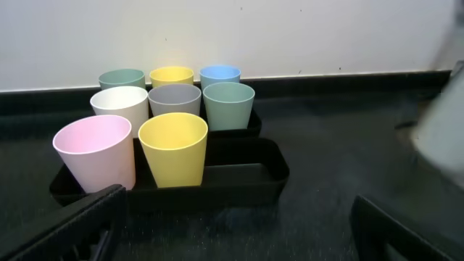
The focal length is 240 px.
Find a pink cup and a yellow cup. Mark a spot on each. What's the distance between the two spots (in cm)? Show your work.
Pink cup: at (92, 142), depth ≈ 28.2 cm
Yellow cup: at (172, 133), depth ≈ 28.7 cm
Gap across the image ≈ 9.7 cm
Depth gap = 28.7 - 28.2 = 0.5 cm
Distance = sqrt(gap across the image^2 + depth gap^2) = sqrt(9.7^2 + 0.5^2) = 9.7 cm
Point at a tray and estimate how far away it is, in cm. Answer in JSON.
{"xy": [245, 174], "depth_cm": 32.7}
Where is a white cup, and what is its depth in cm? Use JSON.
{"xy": [121, 101], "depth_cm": 36.0}
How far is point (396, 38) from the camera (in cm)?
53.7
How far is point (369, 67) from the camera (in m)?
0.561
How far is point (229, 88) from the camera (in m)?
0.394
